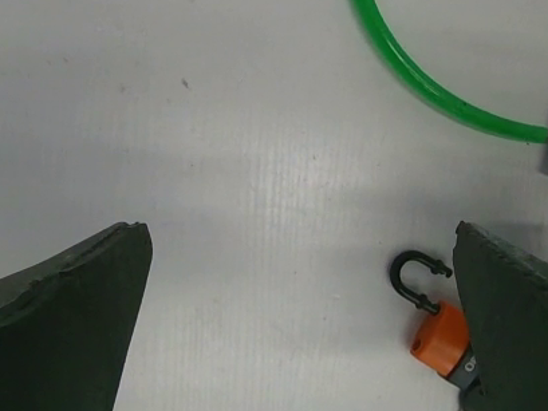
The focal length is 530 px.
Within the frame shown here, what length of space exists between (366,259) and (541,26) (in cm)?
20.7

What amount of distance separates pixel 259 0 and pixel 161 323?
0.199 m

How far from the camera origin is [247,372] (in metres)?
0.330

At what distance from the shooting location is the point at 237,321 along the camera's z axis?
12.80 inches

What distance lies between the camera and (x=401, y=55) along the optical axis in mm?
320

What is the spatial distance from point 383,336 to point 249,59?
19.8cm

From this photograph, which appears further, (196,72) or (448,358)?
(448,358)

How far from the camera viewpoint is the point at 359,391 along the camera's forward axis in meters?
0.349

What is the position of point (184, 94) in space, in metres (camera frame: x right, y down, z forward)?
(-0.052, -0.064, 0.303)

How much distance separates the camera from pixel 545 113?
1.185ft

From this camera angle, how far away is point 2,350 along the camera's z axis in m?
0.083

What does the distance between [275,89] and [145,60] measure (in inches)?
3.03

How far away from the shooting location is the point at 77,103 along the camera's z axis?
0.953 ft

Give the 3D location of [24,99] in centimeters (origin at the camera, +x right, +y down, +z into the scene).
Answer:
(-13.4, -5.7, 28.4)

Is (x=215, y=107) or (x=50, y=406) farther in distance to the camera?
(x=215, y=107)

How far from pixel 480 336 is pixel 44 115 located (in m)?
0.251

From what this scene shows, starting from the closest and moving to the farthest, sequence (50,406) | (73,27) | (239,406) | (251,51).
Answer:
1. (50,406)
2. (73,27)
3. (251,51)
4. (239,406)

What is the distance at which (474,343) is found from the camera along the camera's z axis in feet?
0.426

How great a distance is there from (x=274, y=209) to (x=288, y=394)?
0.117 m

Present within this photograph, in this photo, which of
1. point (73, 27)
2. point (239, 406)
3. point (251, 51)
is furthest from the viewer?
point (239, 406)

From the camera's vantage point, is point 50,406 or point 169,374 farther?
point 169,374

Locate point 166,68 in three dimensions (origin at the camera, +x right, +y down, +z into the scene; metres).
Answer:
(-0.061, -0.078, 0.299)

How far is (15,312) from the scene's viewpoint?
3.42 inches
